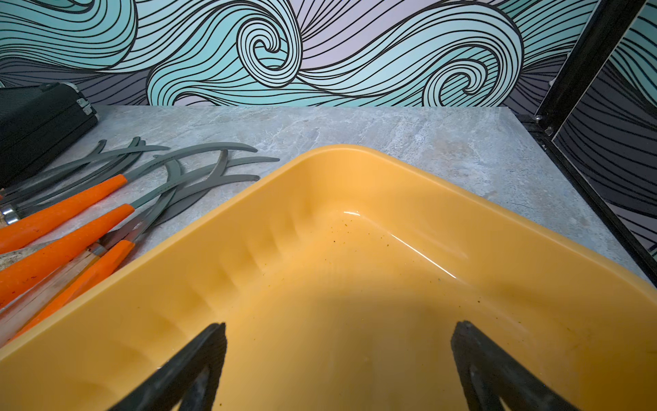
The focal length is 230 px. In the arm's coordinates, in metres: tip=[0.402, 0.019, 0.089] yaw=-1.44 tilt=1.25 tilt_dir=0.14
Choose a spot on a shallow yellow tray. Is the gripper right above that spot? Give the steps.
Shallow yellow tray: at (340, 266)
Going straight down, the gripper lands at: (337, 377)
Error right in the image ≈ 0.002 m
Error up in the image ≈ 0.072 m
Image right, in the arm's axes = (cos(yaw), sin(yaw)) = (cos(-1.44), sin(-1.44)) = (0.130, -0.991)
Image up, in the arm's axes = (-sin(yaw), cos(yaw)) = (0.991, 0.130)
Move = error right × image right + error up × image up = 0.002 × (0.130, -0.991) + 0.072 × (0.991, 0.130) = (0.072, 0.007) m
Target = tip + move = (0.402, 0.019) + (0.072, 0.007) = (0.474, 0.026) m
Distance to move = √(0.072² + 0.007²) = 0.072 m
Lined up (within 0.02 m)? 0.072 ≥ 0.02, so no
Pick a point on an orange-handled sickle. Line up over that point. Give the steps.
Orange-handled sickle: at (101, 270)
Going straight down, the gripper lands at: (337, 377)
Error right in the image ≈ -0.213 m
Error up in the image ≈ 0.073 m
Image right, in the arm's axes = (cos(yaw), sin(yaw)) = (cos(-1.44), sin(-1.44)) = (0.130, -0.991)
Image up, in the arm's axes = (-sin(yaw), cos(yaw)) = (0.991, 0.130)
Move = error right × image right + error up × image up = -0.213 × (0.130, -0.991) + 0.073 × (0.991, 0.130) = (0.045, 0.221) m
Target = tip + move = (0.402, 0.019) + (0.045, 0.221) = (0.447, 0.240) m
Distance to move = √(0.045² + 0.221²) = 0.226 m
Lined up already (within 0.02 m)? 0.226 ≥ 0.02, so no
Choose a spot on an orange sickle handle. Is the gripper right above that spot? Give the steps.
Orange sickle handle: at (80, 201)
Going straight down, the gripper lands at: (337, 377)
Error right in the image ≈ -0.299 m
Error up in the image ≈ 0.155 m
Image right, in the arm's axes = (cos(yaw), sin(yaw)) = (cos(-1.44), sin(-1.44)) = (0.130, -0.991)
Image up, in the arm's axes = (-sin(yaw), cos(yaw)) = (0.991, 0.130)
Move = error right × image right + error up × image up = -0.299 × (0.130, -0.991) + 0.155 × (0.991, 0.130) = (0.115, 0.316) m
Target = tip + move = (0.402, 0.019) + (0.115, 0.316) = (0.517, 0.335) m
Distance to move = √(0.115² + 0.316²) = 0.336 m
Lined up (within 0.02 m)? 0.336 ≥ 0.02, so no
